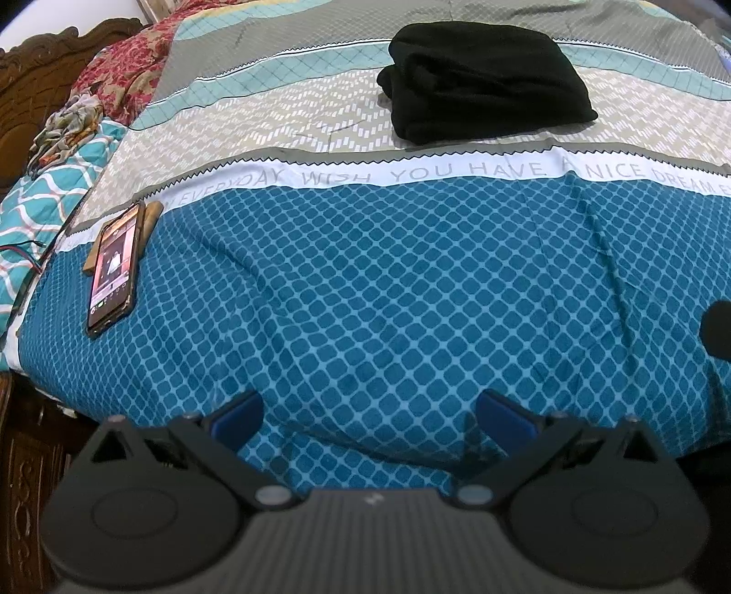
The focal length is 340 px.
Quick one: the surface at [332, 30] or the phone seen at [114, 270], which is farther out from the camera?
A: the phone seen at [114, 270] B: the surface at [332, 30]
B
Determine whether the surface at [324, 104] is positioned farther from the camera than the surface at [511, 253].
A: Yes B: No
A
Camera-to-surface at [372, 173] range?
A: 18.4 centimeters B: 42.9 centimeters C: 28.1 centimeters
C
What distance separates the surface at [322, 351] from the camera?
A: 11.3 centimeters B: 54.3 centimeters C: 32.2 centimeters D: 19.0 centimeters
D
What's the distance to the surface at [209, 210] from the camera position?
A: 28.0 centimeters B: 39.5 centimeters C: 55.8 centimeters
A
